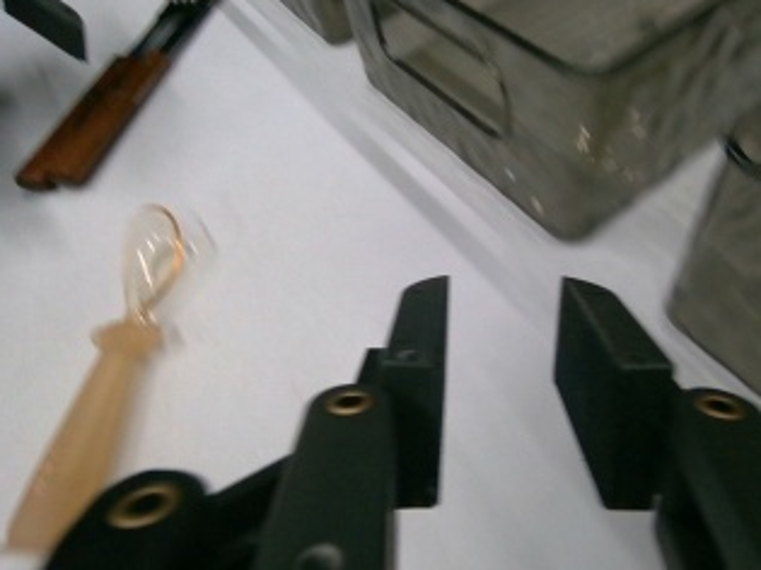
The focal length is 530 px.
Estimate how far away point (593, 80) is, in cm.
14.0
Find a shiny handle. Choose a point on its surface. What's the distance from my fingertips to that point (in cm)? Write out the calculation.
Where the fingertips would meet: at (493, 311), depth ≈ 11.2 cm
Shiny handle: at (68, 479), depth ≈ 16.1 cm
Ahead = object depth − fingertip depth = 16.1 − 11.2 = 4.9 cm
Right of the fingertips ≈ -12.7 cm
Down from the fingertips ≈ 5.5 cm
Distance = √(ahead² + right² + down²) = √(4.9² + (-12.7)² + 5.5²) = 14.7 cm
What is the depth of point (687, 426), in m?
0.065
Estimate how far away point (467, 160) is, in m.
0.227
